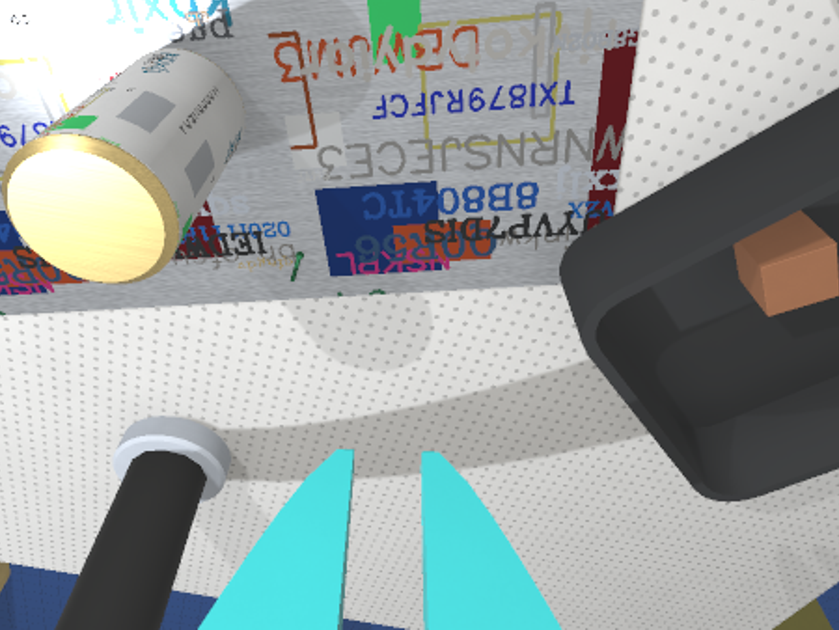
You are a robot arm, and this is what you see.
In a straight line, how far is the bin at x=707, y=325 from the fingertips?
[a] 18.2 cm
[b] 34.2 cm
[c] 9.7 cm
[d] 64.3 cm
b
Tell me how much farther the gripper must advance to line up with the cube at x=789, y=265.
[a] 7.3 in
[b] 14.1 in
a
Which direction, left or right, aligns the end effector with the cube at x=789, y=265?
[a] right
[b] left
a
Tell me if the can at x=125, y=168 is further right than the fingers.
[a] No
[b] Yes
a
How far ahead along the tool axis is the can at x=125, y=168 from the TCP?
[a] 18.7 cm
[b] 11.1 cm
b
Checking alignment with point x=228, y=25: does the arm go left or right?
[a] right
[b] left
b
